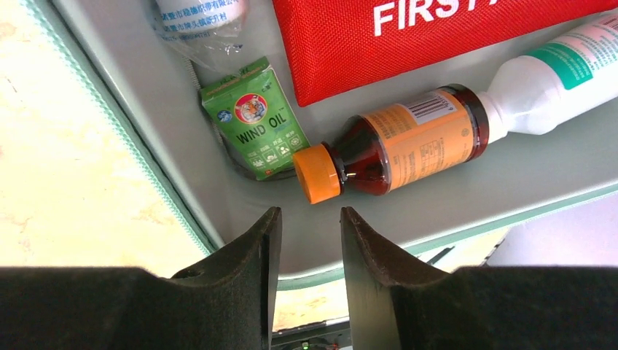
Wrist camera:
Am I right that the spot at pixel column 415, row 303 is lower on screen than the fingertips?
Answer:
yes
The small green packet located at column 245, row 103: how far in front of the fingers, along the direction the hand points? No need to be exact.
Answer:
4 cm
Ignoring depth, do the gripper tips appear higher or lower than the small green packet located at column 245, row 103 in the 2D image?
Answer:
lower
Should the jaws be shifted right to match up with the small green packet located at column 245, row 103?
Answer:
no
